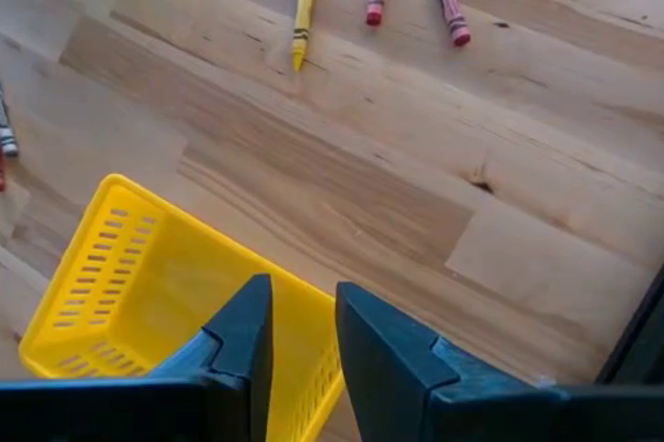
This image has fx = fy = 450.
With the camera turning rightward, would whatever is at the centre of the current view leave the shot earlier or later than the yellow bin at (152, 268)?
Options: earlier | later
later
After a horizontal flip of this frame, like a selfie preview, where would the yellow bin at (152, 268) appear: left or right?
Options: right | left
right
